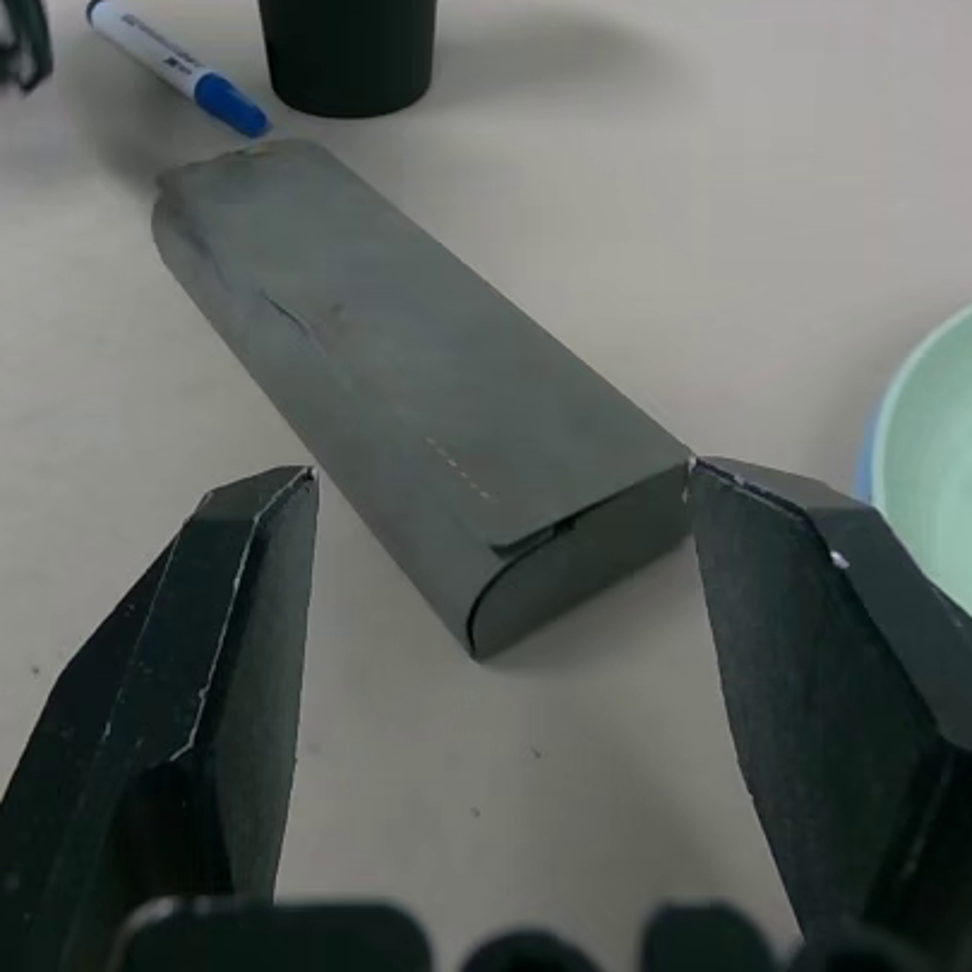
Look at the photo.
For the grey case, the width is 5.3 cm.
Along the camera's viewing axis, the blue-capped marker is 34.8 cm out.
